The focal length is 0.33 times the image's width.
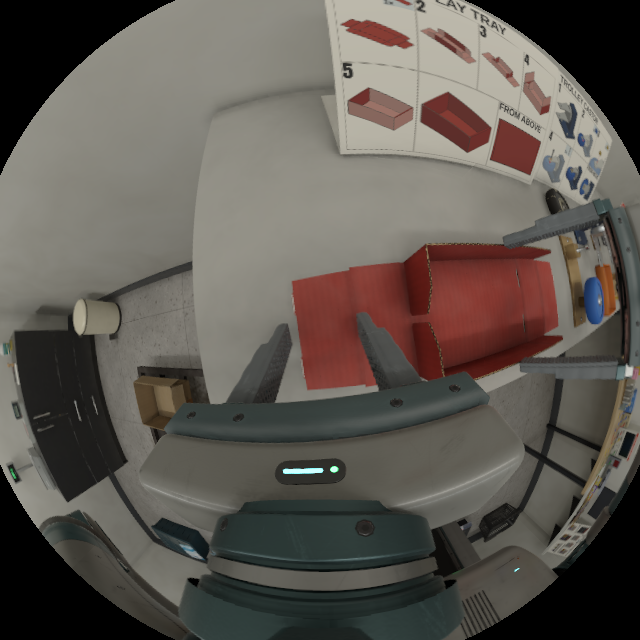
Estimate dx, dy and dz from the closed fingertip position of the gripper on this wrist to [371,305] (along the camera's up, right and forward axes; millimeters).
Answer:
(25, 52, 17)

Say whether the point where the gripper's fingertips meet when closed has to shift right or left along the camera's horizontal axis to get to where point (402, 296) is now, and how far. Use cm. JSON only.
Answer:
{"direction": "right", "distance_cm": 8.9}

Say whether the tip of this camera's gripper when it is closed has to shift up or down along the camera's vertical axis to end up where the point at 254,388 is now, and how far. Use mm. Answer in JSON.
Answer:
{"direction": "down", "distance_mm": 28}

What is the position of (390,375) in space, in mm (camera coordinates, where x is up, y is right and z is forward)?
(-28, 36, 100)

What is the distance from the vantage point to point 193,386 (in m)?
1.09

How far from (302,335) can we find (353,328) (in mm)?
55

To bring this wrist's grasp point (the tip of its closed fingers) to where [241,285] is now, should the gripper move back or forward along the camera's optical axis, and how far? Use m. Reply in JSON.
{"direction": "forward", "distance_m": 0.024}

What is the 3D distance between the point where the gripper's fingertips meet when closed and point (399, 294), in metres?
0.10

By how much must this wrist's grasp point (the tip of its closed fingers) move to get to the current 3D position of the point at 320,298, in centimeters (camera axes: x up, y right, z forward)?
(3.2, -0.3, 1.9)

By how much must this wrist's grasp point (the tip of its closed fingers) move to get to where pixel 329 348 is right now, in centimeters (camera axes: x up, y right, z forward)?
(-2.1, 0.7, 1.7)

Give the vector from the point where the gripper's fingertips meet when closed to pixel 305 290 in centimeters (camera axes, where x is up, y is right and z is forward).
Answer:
(4.1, -1.9, 1.9)

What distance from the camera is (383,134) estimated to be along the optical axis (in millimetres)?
199

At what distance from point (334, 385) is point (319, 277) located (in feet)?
0.39

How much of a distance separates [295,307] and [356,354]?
8.3 centimetres

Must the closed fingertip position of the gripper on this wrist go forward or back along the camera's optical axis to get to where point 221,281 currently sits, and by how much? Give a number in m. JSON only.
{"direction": "forward", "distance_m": 0.025}

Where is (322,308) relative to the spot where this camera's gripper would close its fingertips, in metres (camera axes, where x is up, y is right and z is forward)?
(0.022, -0.001, 0.018)

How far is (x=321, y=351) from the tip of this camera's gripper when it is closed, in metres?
0.03

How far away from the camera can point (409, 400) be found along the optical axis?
0.218 feet

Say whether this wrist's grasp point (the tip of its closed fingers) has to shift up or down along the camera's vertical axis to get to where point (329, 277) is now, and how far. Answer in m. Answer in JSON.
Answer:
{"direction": "up", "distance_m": 0.055}

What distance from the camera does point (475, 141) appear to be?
181mm
